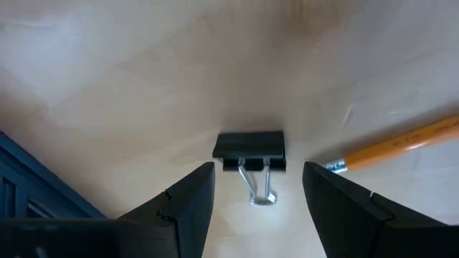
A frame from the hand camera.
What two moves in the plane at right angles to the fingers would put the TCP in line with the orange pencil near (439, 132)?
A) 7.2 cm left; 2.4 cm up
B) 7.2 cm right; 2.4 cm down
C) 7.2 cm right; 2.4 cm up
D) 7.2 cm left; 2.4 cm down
C
